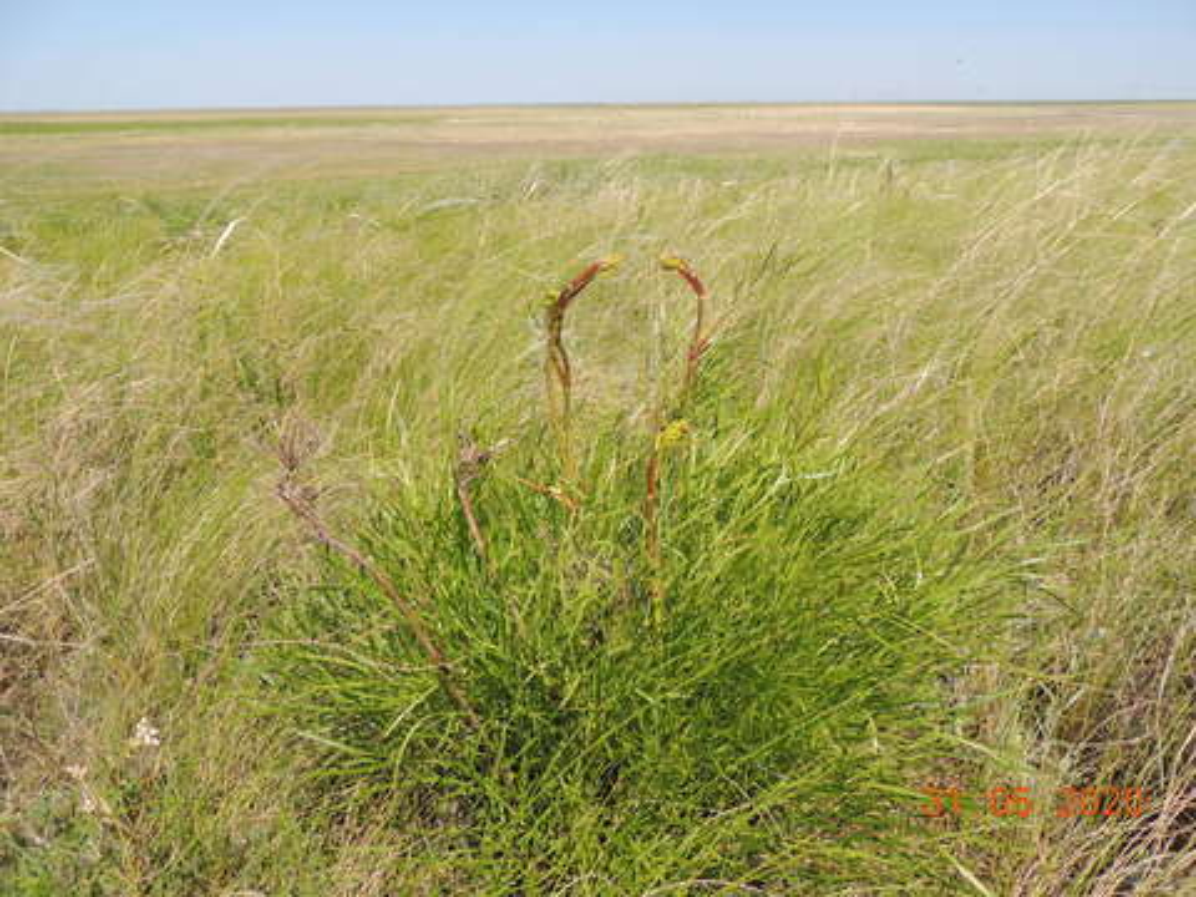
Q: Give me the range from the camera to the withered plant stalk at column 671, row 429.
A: 134.8 cm
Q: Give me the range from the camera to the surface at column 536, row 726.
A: 157.9 cm
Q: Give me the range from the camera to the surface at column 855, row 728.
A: 160.5 cm
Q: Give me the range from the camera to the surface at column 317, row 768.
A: 174.3 cm
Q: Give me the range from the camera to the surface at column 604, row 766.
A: 158.6 cm
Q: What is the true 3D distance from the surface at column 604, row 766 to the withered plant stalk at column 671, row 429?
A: 48.2 cm
